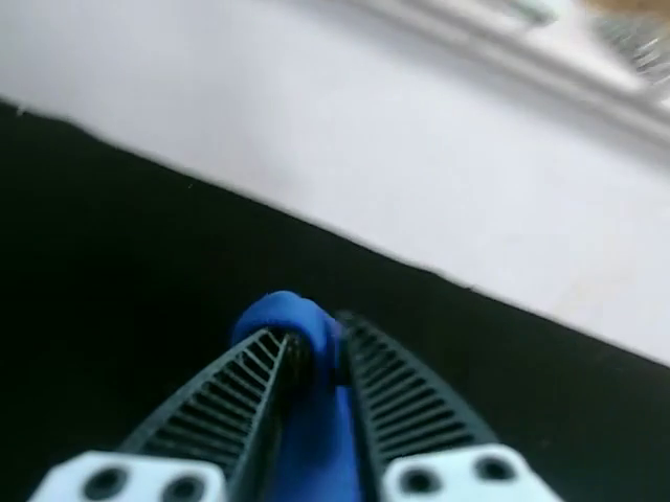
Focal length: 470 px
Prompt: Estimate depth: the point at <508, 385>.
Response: About 462 mm.

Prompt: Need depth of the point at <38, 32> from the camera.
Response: The depth is 454 mm.

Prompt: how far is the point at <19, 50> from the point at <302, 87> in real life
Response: approx 276 mm

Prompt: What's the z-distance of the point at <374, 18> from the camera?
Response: I'd estimate 437 mm.

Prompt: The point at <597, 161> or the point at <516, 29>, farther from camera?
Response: Looks like the point at <597, 161>.

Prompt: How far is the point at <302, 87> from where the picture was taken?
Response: Its depth is about 472 mm.

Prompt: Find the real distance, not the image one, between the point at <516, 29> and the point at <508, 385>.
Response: roughly 328 mm

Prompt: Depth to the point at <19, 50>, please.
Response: Somewhere near 461 mm.

